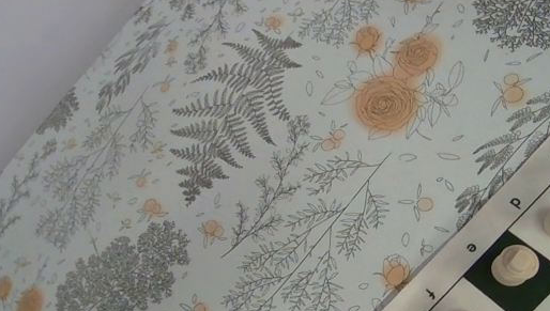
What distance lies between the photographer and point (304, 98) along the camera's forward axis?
1.179ft

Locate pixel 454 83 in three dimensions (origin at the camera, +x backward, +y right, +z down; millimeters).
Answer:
(-328, 118, -47)

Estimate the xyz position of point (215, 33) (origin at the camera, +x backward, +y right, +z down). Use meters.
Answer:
(-0.412, -0.053, -0.106)

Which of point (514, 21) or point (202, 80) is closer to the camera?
point (514, 21)

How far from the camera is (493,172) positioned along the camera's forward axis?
0.980 feet

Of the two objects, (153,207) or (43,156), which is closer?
(153,207)

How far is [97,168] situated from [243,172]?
142 millimetres

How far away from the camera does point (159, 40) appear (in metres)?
0.431

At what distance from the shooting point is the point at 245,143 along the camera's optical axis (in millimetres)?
361

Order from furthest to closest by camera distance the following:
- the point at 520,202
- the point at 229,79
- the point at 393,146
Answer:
1. the point at 229,79
2. the point at 393,146
3. the point at 520,202

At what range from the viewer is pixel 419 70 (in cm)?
33.9

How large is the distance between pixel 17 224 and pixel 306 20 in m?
0.316

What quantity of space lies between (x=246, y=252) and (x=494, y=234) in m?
0.156

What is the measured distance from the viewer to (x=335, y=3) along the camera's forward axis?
0.383m

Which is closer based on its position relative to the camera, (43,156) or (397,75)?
(397,75)

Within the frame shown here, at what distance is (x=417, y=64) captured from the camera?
0.341 metres

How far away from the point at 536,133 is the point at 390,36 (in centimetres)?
11.9

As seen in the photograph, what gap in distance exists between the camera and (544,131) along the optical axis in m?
0.299

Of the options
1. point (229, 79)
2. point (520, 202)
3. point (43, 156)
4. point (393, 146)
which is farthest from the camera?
point (43, 156)

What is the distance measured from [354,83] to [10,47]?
29.5cm

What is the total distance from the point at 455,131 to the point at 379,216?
73 millimetres

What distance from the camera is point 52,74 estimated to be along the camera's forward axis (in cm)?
43.6

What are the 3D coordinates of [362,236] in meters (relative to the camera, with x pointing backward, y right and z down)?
(-0.307, 0.056, 0.053)
